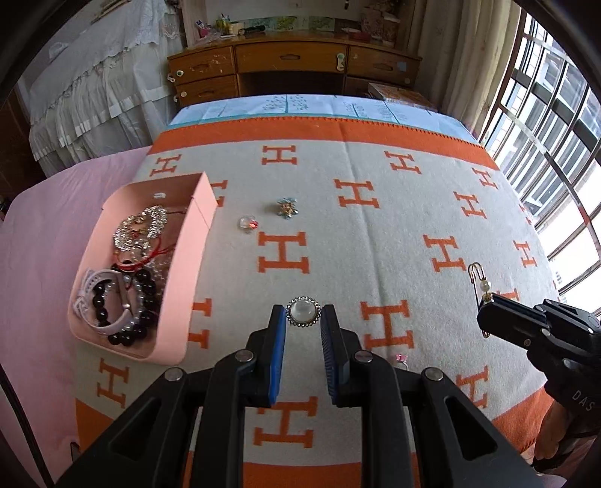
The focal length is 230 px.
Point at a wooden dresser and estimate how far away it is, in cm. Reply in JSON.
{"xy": [293, 68], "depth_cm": 77.7}
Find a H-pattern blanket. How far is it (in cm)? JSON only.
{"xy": [376, 233], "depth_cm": 22.5}
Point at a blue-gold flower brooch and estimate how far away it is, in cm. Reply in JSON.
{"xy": [287, 207], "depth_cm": 22.9}
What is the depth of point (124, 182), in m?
0.456
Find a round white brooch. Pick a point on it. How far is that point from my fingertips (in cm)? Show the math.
Where the fingertips would meet: at (298, 314), depth ~ 13.1 cm
Round white brooch: at (303, 312), depth ~ 12.7 cm
Forward = object depth - fingertip depth = 12.7 - 13.1 = -0.4 cm
Right of the fingertips ~ 0.3 cm
Down from the fingertips ~ -0.3 cm
Total distance = sqrt(forward**2 + right**2 + down**2) = sqrt((-0.4)**2 + 0.3**2 + (-0.3)**2) = 0.6 cm
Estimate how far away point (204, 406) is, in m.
0.053
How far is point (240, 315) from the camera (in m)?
0.184
